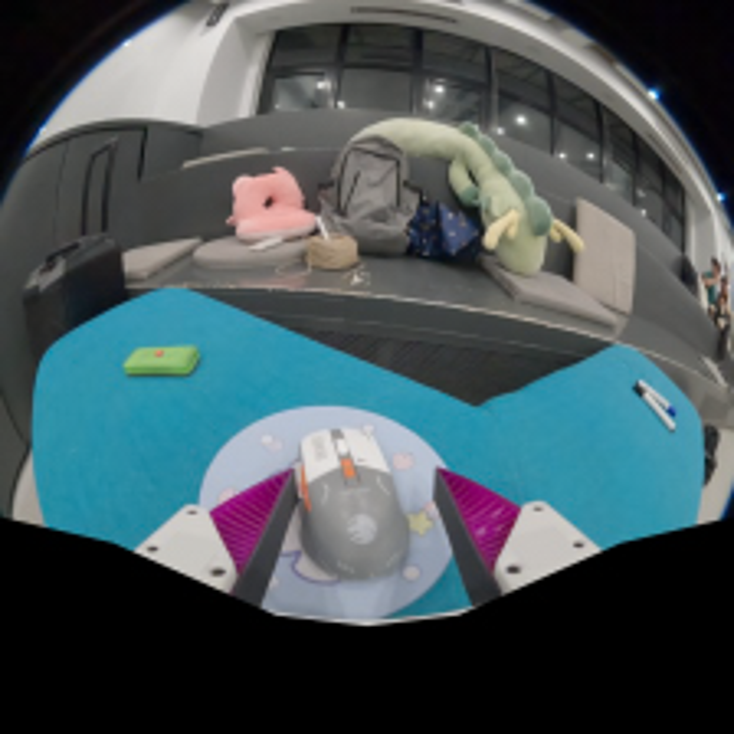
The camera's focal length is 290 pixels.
<question>Verify: the spot at pixel (221, 398) has smaller depth from the camera than the spot at pixel (440, 280). Reply YES or NO.</question>
<answer>YES.</answer>
<question>Depth-wise, which is further back, the spot at pixel (214, 286) or the spot at pixel (594, 470)?</question>
<answer>spot at pixel (214, 286)</answer>
<question>Work out how far the spot at pixel (214, 286) is from the spot at pixel (594, 470). [cm] Just the number.</question>
<answer>77.1</answer>
<question>Let me know the depth of the spot at pixel (250, 427). [cm] Just the number.</question>
<answer>24.7</answer>
<question>Can you tell if the spot at pixel (611, 362) is closer to the camera than the spot at pixel (162, 460)? Reply YES or NO.</question>
<answer>NO.</answer>
